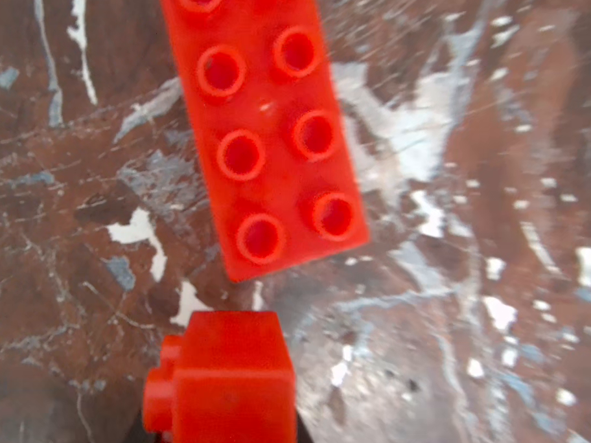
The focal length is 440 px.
Input: Depth check: which is nearer the camera, the surface at (146, 195) or the surface at (266, 439)?
Output: the surface at (266, 439)
Input: What's the depth to the surface at (473, 259)? A rough figure will do.
Output: approximately 13 centimetres
Input: How far into the scene is the surface at (203, 261), counting from the camera? A rough figure will do.
Output: approximately 11 centimetres
